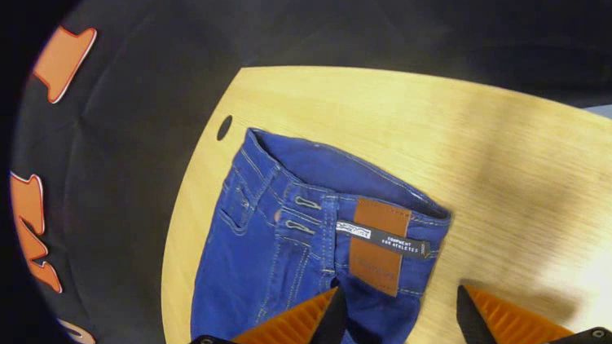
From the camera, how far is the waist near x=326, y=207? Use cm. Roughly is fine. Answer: It's about 18 cm away.
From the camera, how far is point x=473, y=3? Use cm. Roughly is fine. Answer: It's about 39 cm away.
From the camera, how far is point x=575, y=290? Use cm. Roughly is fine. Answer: It's about 7 cm away.
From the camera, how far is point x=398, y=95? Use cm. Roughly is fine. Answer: It's about 22 cm away.
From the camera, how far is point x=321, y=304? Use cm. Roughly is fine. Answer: It's about 12 cm away.
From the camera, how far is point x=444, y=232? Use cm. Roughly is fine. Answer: It's about 12 cm away.
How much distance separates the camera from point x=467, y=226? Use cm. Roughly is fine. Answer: Estimated at 14 cm.
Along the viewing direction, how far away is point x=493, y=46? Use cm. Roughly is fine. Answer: About 48 cm from the camera.
